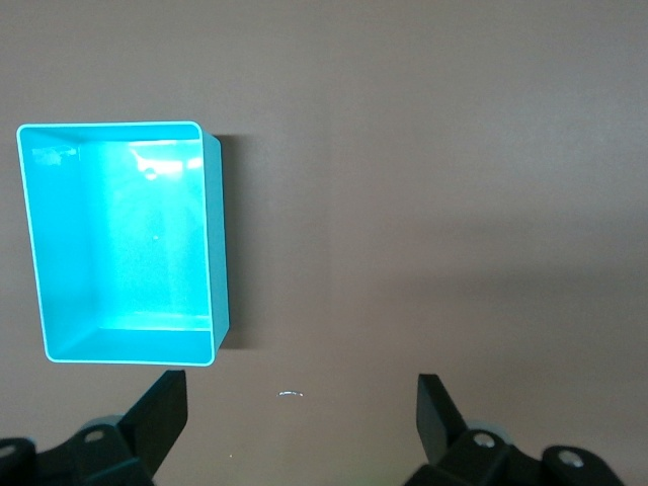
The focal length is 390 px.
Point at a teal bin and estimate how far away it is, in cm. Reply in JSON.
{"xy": [125, 196], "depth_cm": 60.3}
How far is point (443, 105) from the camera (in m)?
0.559
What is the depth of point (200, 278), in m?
0.618
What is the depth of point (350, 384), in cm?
63.6
